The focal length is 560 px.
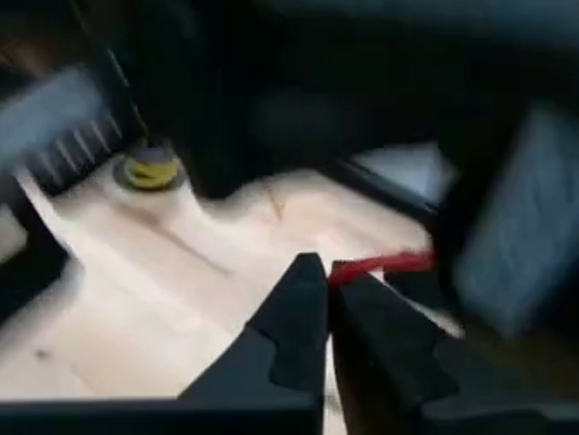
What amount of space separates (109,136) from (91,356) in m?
0.266

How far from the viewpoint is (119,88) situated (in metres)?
0.106

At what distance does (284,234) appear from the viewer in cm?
47.5

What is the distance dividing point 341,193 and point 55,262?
0.444 metres

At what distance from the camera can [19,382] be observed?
0.319m

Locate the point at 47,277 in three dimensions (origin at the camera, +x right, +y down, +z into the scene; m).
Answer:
(-0.049, 0.012, 0.111)

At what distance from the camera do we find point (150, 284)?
0.401m

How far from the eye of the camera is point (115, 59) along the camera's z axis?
0.102 metres

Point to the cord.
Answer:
(387, 263)

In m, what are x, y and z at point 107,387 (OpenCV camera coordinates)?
(-0.106, 0.099, 0.326)

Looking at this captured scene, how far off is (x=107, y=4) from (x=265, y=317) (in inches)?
2.40

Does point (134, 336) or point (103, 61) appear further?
point (134, 336)

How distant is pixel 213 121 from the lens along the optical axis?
10.6 centimetres

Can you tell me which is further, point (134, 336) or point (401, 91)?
point (134, 336)

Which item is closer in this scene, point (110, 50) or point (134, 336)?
point (110, 50)

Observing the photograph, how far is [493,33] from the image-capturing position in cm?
8.1

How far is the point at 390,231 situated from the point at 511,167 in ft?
1.366

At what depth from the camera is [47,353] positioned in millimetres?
339
